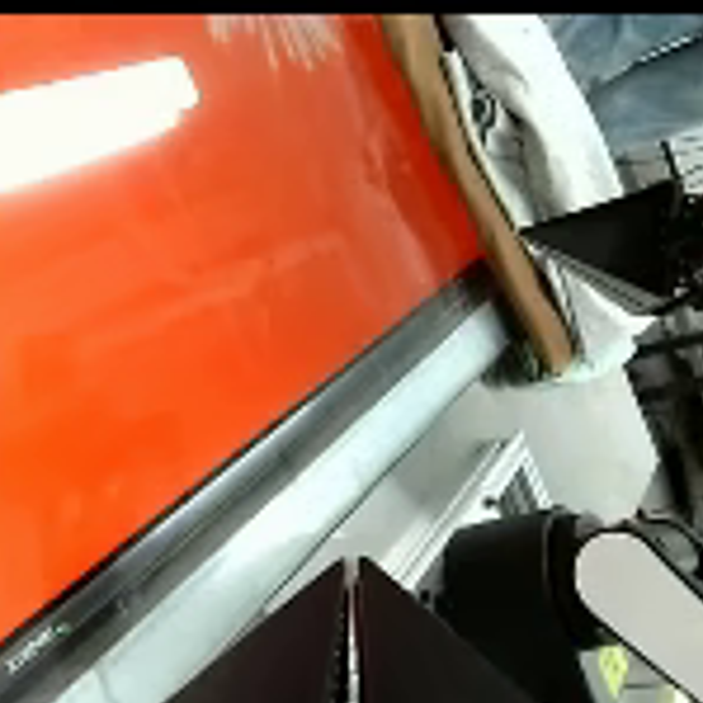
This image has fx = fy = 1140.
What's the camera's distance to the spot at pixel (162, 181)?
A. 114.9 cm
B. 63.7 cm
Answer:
B. 63.7 cm
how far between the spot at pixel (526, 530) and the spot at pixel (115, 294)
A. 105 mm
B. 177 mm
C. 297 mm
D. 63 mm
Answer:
C. 297 mm
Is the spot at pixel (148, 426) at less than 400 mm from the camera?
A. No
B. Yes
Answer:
A. No
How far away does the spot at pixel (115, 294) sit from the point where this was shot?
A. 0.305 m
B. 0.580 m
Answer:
B. 0.580 m
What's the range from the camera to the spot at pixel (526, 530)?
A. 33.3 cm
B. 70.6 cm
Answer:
B. 70.6 cm
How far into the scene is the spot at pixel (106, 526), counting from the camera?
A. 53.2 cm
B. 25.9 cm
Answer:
A. 53.2 cm
